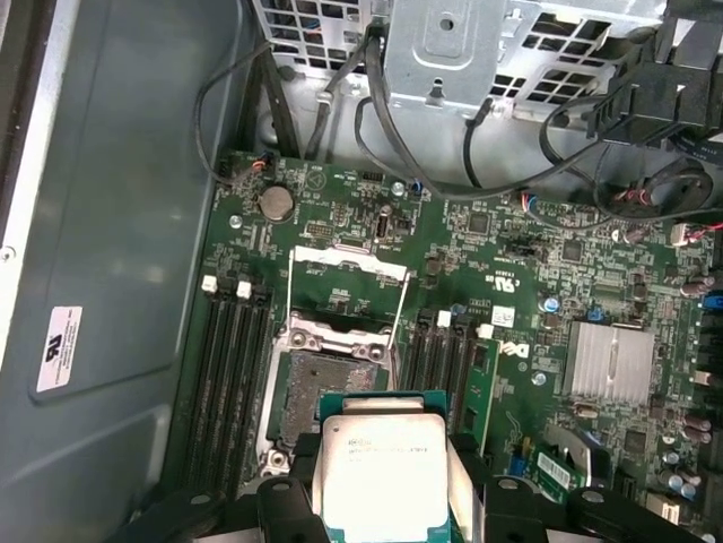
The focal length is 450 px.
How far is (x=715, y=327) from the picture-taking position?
0.849 ft

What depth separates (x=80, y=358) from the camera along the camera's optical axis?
17.4cm

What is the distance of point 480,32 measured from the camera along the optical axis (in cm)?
19.5

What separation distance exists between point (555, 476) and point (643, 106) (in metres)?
0.18

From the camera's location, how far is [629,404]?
262 mm

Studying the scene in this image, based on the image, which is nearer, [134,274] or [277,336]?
[134,274]

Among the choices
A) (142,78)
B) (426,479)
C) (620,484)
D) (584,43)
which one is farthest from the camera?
(620,484)

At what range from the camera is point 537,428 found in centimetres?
26.2

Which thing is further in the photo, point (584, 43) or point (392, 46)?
point (584, 43)

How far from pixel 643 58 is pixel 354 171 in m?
0.16

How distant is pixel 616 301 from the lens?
26.7cm

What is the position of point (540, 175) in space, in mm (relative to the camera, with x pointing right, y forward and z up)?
(106, 259, 58)

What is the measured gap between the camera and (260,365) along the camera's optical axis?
0.27m

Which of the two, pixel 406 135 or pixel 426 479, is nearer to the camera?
pixel 426 479

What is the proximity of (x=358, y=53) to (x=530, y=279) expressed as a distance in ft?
0.55

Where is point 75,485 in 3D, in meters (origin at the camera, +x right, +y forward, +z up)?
(-0.121, 0.188, -0.089)

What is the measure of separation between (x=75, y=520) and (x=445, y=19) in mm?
273

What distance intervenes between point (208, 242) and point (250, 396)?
9.6cm

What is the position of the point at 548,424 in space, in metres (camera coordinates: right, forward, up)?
(0.101, 0.238, -0.079)

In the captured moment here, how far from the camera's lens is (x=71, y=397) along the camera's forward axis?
17.3 centimetres

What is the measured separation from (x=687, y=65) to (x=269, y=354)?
0.836ft

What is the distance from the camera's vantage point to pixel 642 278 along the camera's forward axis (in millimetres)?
267

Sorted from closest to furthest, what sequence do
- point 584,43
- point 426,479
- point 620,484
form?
point 426,479, point 584,43, point 620,484
